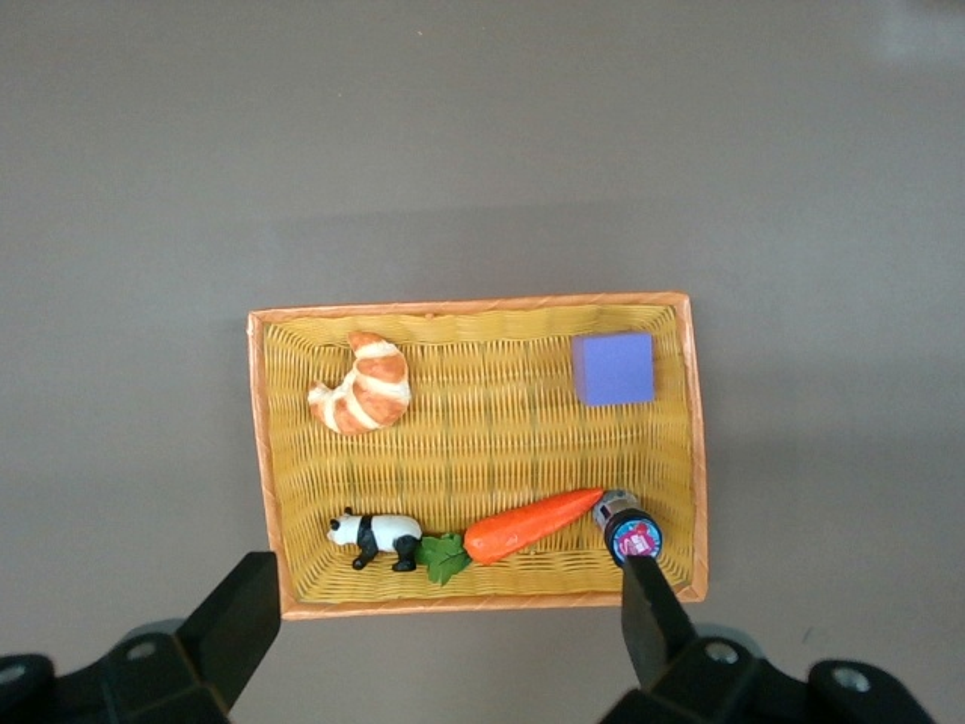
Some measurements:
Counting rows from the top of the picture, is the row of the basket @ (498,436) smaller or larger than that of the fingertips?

The row number is smaller for the basket @ (498,436).

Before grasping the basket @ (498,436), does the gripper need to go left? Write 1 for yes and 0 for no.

0

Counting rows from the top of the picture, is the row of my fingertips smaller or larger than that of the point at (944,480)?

The row number is larger for the fingertips.

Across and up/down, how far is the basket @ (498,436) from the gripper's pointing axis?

It's 2.0 centimeters right and 4.2 centimeters down.

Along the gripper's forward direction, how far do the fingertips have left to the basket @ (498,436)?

41.5 centimeters in the pointing direction.

